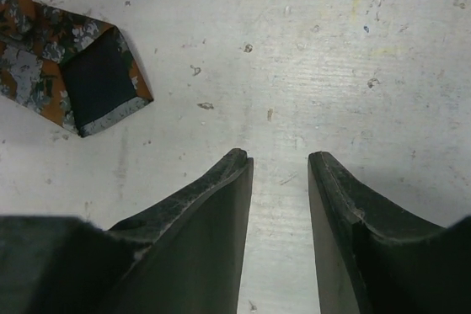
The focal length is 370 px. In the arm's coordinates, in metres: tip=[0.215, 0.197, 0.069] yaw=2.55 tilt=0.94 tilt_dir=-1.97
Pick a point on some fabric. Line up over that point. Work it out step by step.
Fabric: at (8, 40)
Where the gripper would land: (308, 147)
Gap right in the picture ~ -0.214 m
Gap up in the picture ~ 0.072 m
Picture right, in the arm's axes = (cos(yaw), sin(yaw)) = (cos(2.55), sin(2.55)) = (-0.830, 0.558)
Picture up, in the arm's axes = (-sin(yaw), cos(yaw)) = (-0.558, -0.830)
Move = gap right * picture right + gap up * picture up = -0.214 * (-0.830, 0.558) + 0.072 * (-0.558, -0.830) = (0.137, -0.179) m
New position = tip + move = (0.215, 0.197) + (0.137, -0.179) = (0.352, 0.018) m
Distance to move = sqrt(0.137**2 + (-0.179)**2) = 0.225 m
Already lined up (within 0.02 m)? 0.225 >= 0.02, so no
